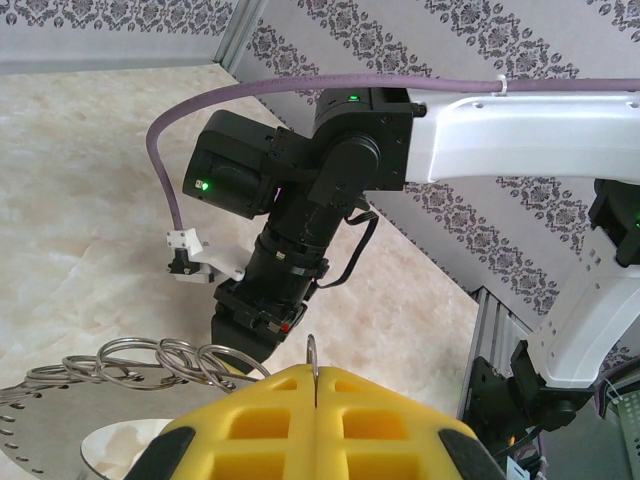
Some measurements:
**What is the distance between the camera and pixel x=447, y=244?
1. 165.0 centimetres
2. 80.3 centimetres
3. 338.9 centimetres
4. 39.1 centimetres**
2. 80.3 centimetres

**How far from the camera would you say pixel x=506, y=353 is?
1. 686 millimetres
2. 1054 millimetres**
1. 686 millimetres

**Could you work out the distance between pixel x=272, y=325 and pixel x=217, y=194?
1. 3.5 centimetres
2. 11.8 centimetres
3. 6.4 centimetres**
2. 11.8 centimetres

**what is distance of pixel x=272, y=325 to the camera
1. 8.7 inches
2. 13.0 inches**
2. 13.0 inches

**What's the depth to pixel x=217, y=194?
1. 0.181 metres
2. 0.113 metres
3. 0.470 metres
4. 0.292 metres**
4. 0.292 metres

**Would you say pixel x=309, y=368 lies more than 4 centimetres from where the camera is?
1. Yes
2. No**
1. Yes

